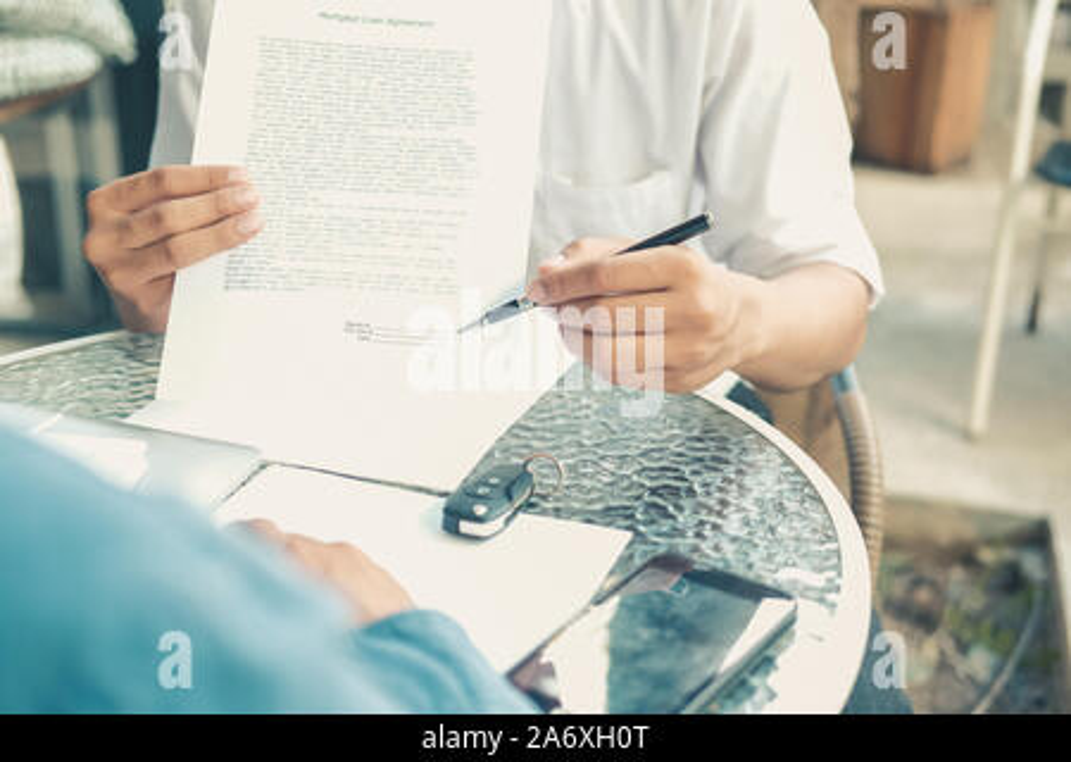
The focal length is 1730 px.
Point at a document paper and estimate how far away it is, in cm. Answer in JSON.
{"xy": [446, 565], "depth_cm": 88.2}
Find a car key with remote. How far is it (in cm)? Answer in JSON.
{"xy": [489, 503], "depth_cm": 91.5}
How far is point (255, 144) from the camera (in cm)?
102.3
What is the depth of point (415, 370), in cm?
101.2
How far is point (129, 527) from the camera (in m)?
0.537
